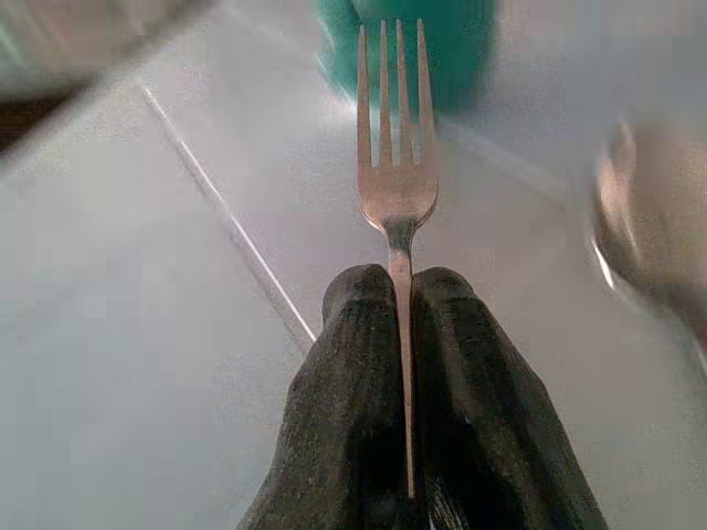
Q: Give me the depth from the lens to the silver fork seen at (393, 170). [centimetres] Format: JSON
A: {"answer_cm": 12}
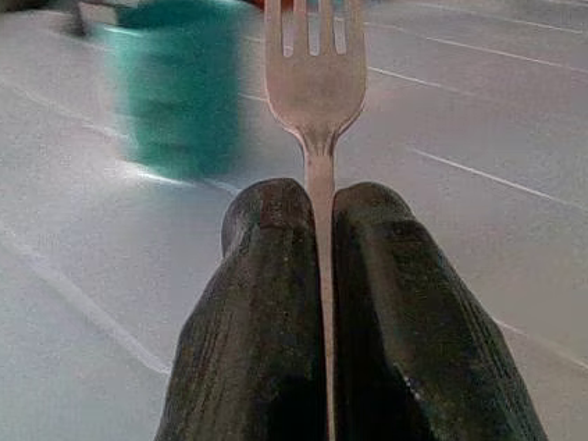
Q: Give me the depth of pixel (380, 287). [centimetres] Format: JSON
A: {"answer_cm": 7}
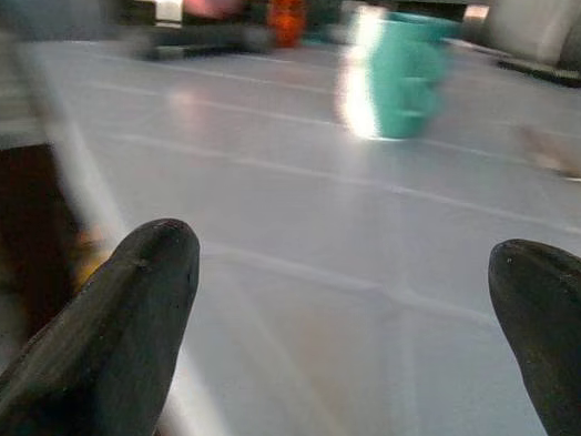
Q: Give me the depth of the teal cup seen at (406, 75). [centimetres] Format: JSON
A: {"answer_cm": 33}
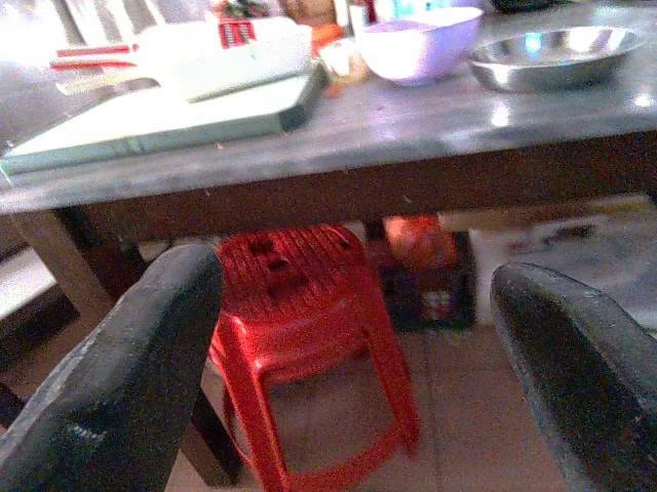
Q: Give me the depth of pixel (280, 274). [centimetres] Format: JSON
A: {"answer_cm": 69}
